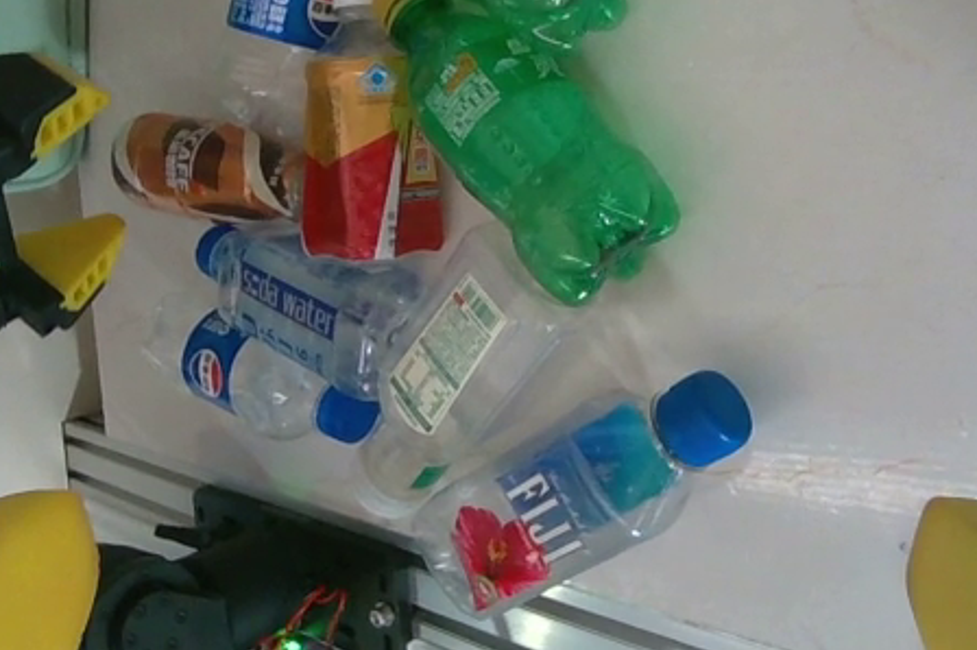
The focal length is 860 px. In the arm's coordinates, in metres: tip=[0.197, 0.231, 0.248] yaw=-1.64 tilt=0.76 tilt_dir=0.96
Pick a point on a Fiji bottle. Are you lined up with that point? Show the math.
Fiji bottle: pixel (605, 483)
Where the gripper would land if it went straight down: (966, 278)
Offset right in the picture ≈ -0.103 m
Offset up in the picture ≈ -0.079 m
Picture right, in the arm's axes = (cos(yaw), sin(yaw)) = (cos(-1.64), sin(-1.64)) = (-0.069, -0.998)
Picture up, in the arm's axes = (-sin(yaw), cos(yaw)) = (0.998, -0.069)
Move = offset right * picture right + offset up * picture up = -0.103 * (-0.069, -0.998) + (-0.079) * (0.998, -0.069) = (-0.072, 0.108) m
Target = tip + move = (0.197, 0.231) + (-0.072, 0.108) = (0.125, 0.339) m
Length of the move = sqrt((-0.072)^2 + 0.108^2) = 0.130 m
Lined up (within 0.02 m)? 0.130 >= 0.02, so no
